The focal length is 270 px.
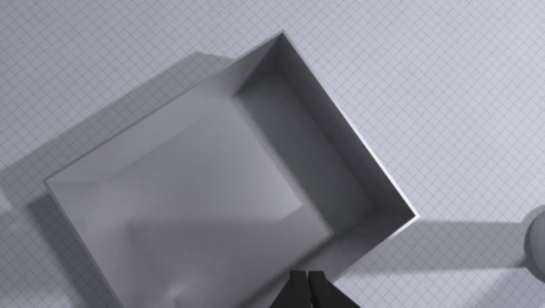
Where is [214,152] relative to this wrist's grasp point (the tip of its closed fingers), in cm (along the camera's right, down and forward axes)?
(-7.8, -5.2, 18.9)

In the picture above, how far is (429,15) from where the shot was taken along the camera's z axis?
33.2 centimetres

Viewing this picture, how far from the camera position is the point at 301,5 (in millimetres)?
326

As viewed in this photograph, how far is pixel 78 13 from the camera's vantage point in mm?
312

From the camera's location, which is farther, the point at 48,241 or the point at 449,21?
the point at 449,21

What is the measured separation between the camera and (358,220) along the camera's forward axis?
296 mm

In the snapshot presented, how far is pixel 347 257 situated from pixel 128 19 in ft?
1.142

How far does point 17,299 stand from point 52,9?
0.317m

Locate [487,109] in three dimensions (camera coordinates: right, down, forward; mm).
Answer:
(256, -53, 321)

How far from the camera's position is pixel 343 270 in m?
0.217

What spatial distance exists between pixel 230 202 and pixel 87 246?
0.130m

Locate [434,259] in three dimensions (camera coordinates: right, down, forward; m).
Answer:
(0.179, 0.116, 0.298)

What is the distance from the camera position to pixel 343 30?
0.325 m

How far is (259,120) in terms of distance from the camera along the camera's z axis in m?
0.304

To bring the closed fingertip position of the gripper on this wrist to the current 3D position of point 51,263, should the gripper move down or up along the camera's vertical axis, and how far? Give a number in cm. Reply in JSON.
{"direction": "down", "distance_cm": 6.2}

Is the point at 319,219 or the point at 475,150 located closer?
the point at 319,219

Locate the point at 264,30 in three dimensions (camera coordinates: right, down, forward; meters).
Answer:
(-0.010, -0.147, 0.320)

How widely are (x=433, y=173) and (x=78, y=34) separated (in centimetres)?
43.5

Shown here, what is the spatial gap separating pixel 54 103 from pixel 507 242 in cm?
52.8

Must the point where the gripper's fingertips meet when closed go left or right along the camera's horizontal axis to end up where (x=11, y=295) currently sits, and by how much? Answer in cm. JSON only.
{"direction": "left", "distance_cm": 27.8}

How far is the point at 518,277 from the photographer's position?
0.299 meters

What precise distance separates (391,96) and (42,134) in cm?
39.3

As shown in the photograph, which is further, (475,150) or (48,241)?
(475,150)

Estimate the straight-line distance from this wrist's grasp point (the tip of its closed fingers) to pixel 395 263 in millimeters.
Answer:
232

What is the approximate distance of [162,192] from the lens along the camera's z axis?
290 mm
